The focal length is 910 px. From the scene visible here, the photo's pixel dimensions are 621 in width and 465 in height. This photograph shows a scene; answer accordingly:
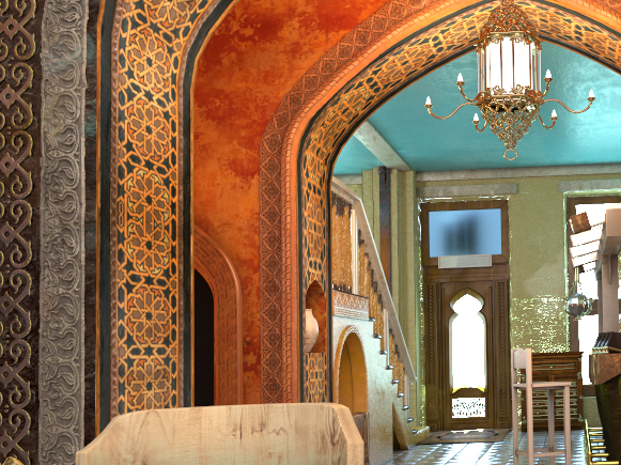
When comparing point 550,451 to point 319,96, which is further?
point 550,451

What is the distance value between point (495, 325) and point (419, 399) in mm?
1773

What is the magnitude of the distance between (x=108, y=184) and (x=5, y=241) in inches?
21.3

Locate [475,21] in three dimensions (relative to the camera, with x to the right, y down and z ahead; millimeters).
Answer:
(1435, -1911, 8336)

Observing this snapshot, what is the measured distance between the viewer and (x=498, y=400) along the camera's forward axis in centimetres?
1502

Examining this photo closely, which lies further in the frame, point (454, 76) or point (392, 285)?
point (392, 285)

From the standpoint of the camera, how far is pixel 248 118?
8296mm

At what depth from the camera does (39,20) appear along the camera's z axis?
5.18 m

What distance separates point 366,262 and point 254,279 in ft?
10.3

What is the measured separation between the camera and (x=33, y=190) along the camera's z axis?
5075 mm

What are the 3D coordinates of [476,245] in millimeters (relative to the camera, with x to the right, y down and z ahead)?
(2770, 197, 15527)

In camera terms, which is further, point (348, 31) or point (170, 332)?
point (348, 31)

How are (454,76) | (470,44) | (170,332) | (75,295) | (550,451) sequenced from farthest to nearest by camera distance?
(454,76) > (550,451) > (470,44) > (170,332) > (75,295)

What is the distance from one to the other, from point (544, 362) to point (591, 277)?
1783 mm

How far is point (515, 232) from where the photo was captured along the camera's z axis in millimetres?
15205

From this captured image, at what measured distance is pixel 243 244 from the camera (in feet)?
26.8

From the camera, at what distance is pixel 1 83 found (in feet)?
17.0

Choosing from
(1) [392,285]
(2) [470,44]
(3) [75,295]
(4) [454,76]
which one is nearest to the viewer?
(3) [75,295]

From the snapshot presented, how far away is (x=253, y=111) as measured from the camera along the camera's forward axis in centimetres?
829

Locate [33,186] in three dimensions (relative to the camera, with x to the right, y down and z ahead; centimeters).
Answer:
(-131, -21, 508)

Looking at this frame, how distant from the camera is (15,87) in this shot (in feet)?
17.0

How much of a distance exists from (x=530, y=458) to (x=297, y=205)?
3.54 metres

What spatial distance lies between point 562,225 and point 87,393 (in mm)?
11442
